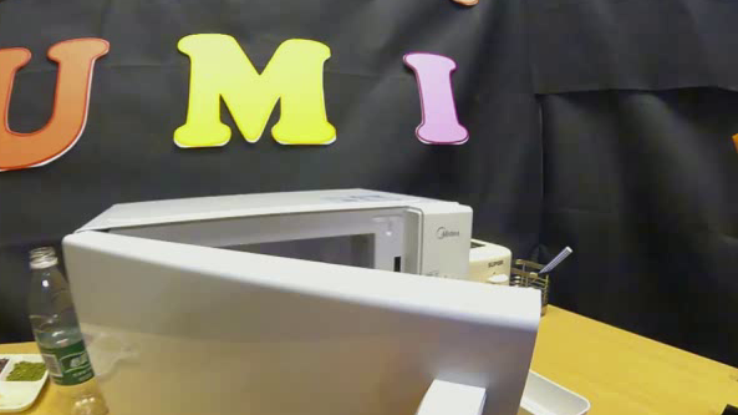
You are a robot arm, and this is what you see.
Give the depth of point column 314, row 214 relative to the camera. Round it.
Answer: Its depth is about 0.36 meters.
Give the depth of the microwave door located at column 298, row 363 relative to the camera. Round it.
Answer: Its depth is about 0.15 meters.
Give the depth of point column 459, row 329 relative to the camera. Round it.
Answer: Its depth is about 0.13 meters.
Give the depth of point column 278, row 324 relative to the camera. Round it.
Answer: Its depth is about 0.15 meters.
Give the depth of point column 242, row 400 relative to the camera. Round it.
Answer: Its depth is about 0.17 meters.
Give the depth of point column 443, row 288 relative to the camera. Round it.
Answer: Its depth is about 0.14 meters.
